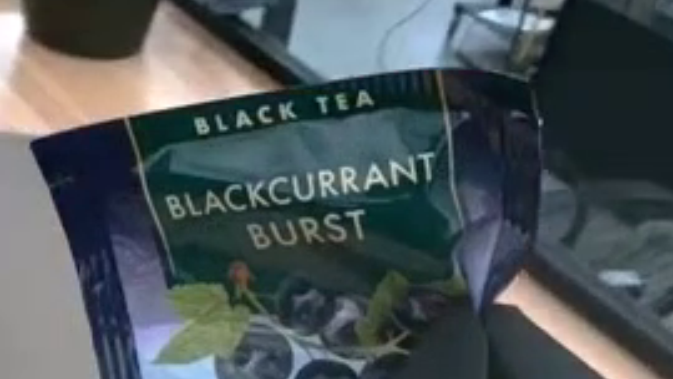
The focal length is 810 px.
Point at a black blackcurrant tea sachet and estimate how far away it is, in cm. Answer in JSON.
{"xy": [290, 220], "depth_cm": 12.3}
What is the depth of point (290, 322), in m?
0.124
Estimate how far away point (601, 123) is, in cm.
238.0
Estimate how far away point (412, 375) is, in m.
0.082
